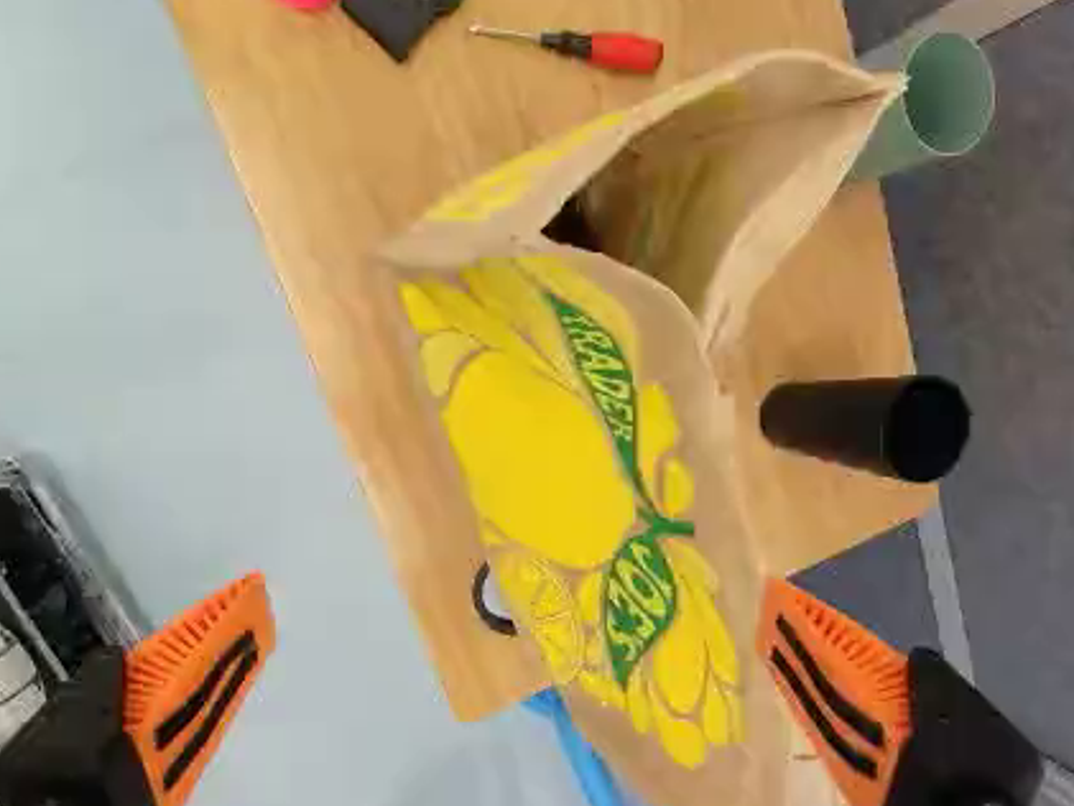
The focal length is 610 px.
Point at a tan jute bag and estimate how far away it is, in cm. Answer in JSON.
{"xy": [567, 378], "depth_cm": 38.6}
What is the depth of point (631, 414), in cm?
35.3
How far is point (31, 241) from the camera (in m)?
1.050
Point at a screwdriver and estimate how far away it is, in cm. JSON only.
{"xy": [618, 52], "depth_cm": 54.0}
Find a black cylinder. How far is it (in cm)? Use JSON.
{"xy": [906, 437], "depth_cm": 53.7}
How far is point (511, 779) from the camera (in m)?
1.416
